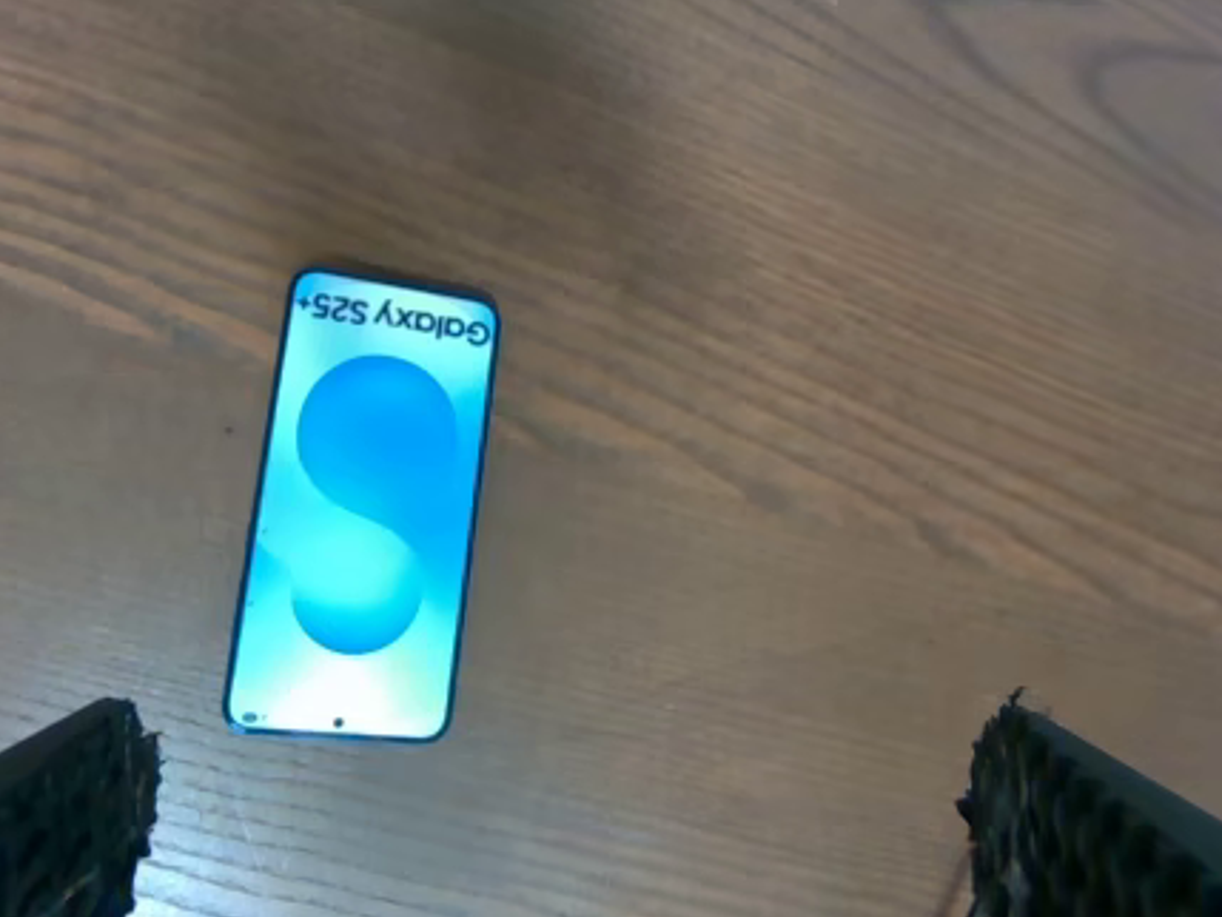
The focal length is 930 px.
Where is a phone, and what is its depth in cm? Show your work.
Location: (346, 650)
Edge pixels: (334, 734), (394, 280)
Span in pixels = sqrt((394 - 334)^2 + (734 - 280)^2) = 458 px
True span: about 15.8 cm
Distance from the camera = focal length * true span / span in pixels = 930 * 15.8 / 458 = 32.1 cm
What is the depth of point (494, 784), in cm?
33.1
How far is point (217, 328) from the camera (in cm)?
32.2
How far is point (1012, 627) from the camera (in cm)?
39.7
